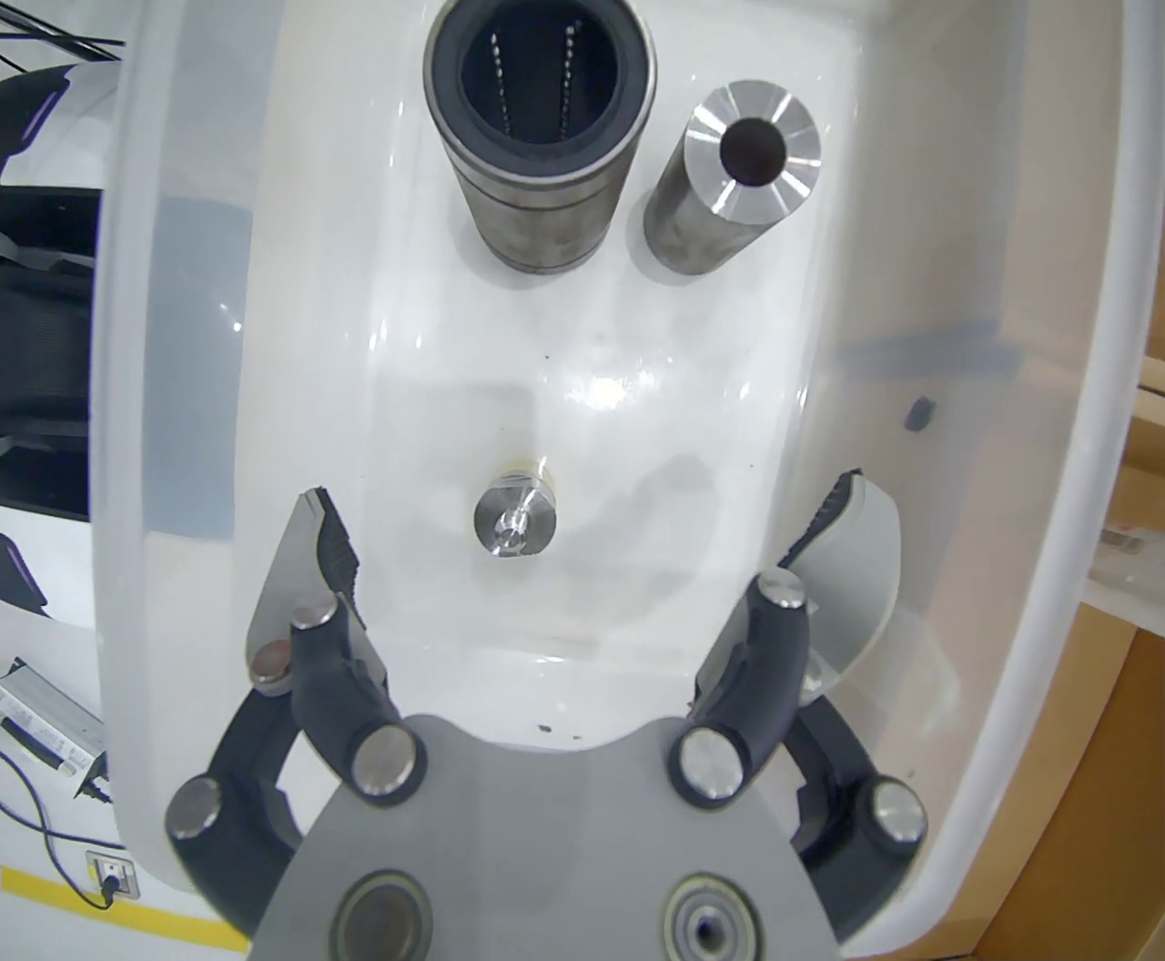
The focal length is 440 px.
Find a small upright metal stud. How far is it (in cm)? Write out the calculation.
Position in the image: (515, 522)
Opposite edges: (474, 520), (555, 507)
Apparent span = √((555 - 474)² + (520 - 507)²) = 82 px
Actual span ≈ 2.5 cm
Distance = focal length · actual span / apparent span = 440 · 2.5 / 82 = 13.4 cm
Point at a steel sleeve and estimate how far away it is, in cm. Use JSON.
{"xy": [739, 181], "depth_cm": 12.0}
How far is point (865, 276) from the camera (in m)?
0.150
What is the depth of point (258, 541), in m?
0.146
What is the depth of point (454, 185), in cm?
15.7
